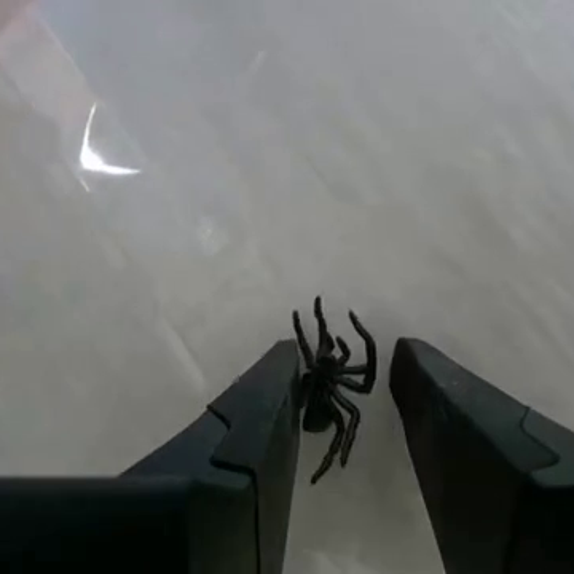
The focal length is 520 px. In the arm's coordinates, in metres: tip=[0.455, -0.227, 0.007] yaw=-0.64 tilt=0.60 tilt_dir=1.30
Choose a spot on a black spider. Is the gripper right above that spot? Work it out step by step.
Black spider: pixel (332, 377)
Where the gripper would land: (361, 374)
Offset right in the image ~ -0.006 m
Offset up in the image ~ -0.001 m
Image right, in the arm's axes = (cos(yaw), sin(yaw)) = (cos(-0.64), sin(-0.64)) = (0.802, -0.597)
Image up, in the arm's axes = (-sin(yaw), cos(yaw)) = (0.597, 0.802)
Move = offset right * image right + offset up * image up = -0.006 * (0.802, -0.597) + (-0.001) * (0.597, 0.802) = (-0.005, 0.003) m
Target = tip + move = (0.455, -0.227) + (-0.005, 0.003) = (0.450, -0.224) m
Length of the move = sqrt((-0.005)**2 + 0.003**2) = 0.006 m
Lined up (within 0.02 m)? 0.006 < 0.02, so yes
